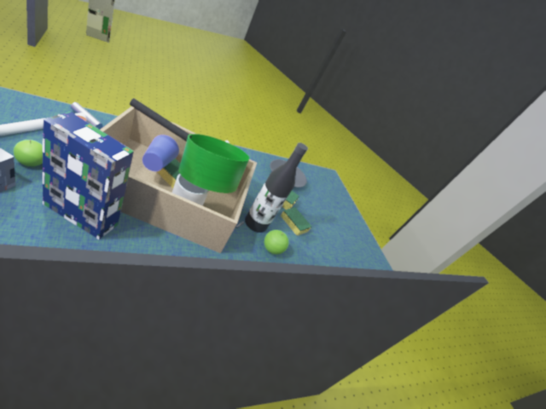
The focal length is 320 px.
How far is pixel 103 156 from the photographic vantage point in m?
0.583

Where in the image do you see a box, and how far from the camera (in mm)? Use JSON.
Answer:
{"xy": [84, 173], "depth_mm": 620}

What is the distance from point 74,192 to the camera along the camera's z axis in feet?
2.158

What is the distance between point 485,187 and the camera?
174.2cm

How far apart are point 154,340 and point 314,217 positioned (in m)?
0.682

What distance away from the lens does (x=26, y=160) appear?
0.741 metres

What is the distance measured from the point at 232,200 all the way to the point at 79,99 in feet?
5.704

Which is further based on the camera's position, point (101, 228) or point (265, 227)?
point (265, 227)

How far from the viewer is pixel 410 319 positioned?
3.060 ft

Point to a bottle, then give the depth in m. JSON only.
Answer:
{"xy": [275, 192], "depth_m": 0.862}

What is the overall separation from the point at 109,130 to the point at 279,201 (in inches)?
19.07

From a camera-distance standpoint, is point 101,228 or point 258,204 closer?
point 101,228

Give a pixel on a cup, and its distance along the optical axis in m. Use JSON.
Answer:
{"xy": [160, 152], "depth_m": 0.842}

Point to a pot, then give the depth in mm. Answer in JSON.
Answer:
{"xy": [202, 161], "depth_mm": 776}

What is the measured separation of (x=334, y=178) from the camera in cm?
143.8

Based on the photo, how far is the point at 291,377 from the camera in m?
1.077

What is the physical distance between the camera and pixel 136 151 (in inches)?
38.44

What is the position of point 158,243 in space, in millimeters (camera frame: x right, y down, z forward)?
(-281, 95, 777)

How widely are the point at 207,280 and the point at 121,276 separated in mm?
129

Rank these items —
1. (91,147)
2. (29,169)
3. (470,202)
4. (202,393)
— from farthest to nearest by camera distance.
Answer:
1. (470,202)
2. (202,393)
3. (29,169)
4. (91,147)

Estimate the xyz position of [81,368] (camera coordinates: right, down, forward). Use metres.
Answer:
(-0.386, 0.331, 0.640)
